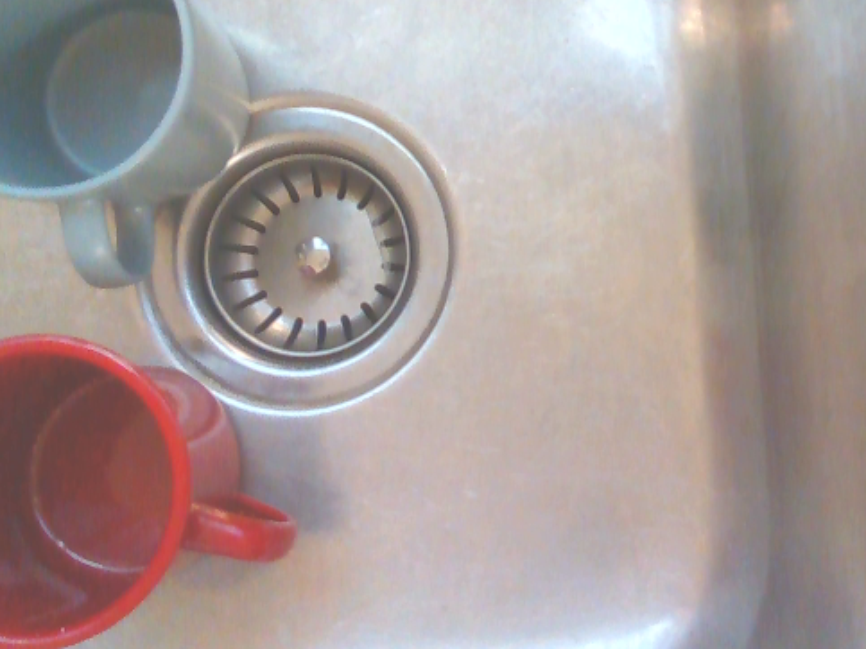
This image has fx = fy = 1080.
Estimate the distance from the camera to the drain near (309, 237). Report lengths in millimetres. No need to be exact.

approx. 389 mm

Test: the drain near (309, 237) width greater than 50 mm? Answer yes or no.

yes

